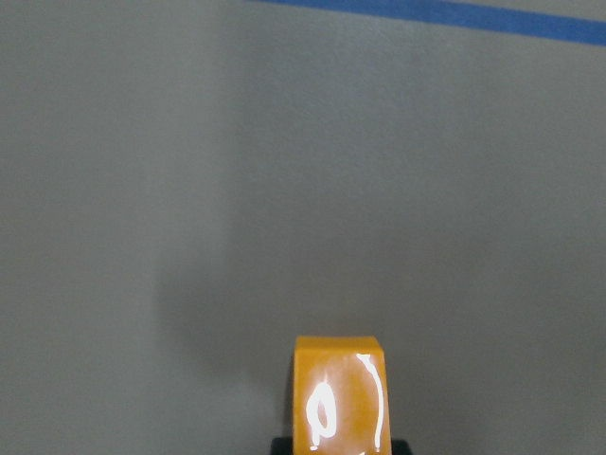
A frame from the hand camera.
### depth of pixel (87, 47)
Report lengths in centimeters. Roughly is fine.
Measured from the camera, pixel (87, 47) is 18 cm away.

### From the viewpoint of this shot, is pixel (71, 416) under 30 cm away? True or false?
true

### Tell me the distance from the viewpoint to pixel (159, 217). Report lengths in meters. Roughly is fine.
Seen from the camera, pixel (159, 217) lies at a depth of 0.18 m.

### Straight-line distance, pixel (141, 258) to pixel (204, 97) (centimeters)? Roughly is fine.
The segment joining pixel (141, 258) and pixel (204, 97) has a length of 7 cm.

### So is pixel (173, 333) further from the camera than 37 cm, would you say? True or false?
false

